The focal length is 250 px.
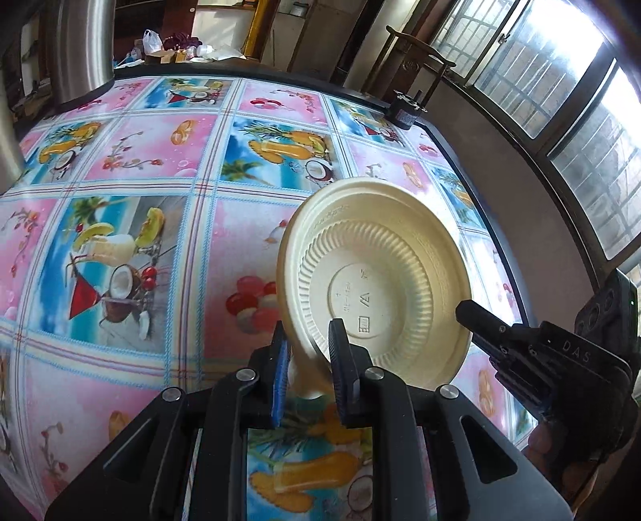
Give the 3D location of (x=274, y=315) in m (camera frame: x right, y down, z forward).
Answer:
(-0.021, 0.034, 0.155)

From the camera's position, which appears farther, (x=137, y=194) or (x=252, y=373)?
(x=137, y=194)

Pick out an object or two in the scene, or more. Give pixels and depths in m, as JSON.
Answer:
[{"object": "cream-coloured disposable bowl", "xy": [381, 281], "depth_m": 0.170}, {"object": "worktop", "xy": [160, 168], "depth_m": 0.185}]

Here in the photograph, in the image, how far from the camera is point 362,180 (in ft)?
0.481

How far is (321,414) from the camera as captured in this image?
132mm

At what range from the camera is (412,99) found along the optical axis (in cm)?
38.1

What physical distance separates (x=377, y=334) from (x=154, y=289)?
5.88 inches

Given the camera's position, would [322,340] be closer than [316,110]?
Yes

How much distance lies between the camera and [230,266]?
162mm

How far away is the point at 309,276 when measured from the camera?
148 millimetres

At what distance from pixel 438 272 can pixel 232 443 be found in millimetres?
173

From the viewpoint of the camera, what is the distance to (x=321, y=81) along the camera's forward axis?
40.3 cm

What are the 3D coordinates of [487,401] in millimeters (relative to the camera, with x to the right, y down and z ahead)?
(175, 135, 165)

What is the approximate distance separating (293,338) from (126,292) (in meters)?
0.116

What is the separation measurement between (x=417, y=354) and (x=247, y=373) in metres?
0.122

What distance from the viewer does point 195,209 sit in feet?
0.573

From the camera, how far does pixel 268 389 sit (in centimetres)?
7.1

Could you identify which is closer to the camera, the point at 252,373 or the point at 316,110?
the point at 252,373
